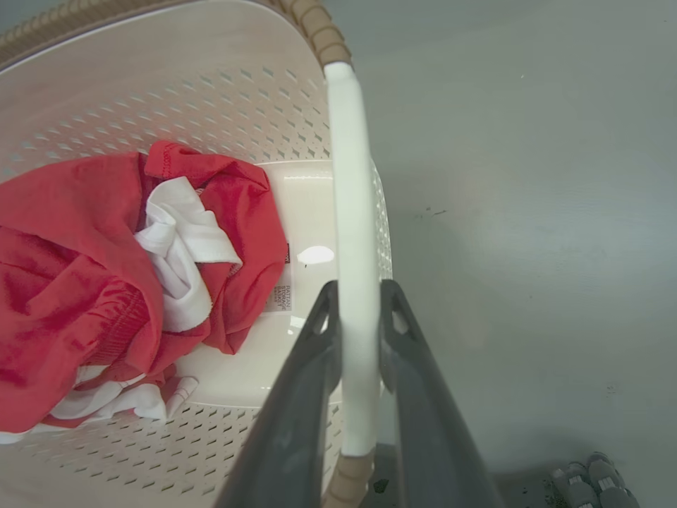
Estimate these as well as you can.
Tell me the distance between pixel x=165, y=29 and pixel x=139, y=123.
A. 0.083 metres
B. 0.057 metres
A

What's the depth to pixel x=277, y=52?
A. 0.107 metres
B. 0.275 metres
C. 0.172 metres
C

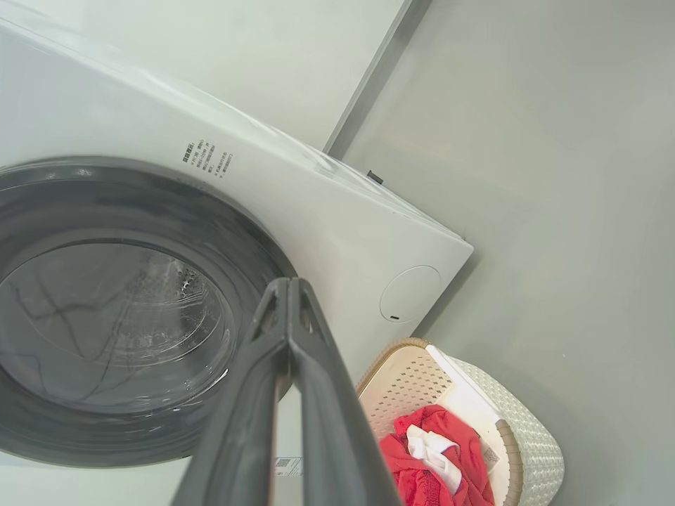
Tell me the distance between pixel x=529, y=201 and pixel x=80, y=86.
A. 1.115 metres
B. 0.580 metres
B

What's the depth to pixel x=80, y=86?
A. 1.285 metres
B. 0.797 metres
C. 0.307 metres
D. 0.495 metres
C

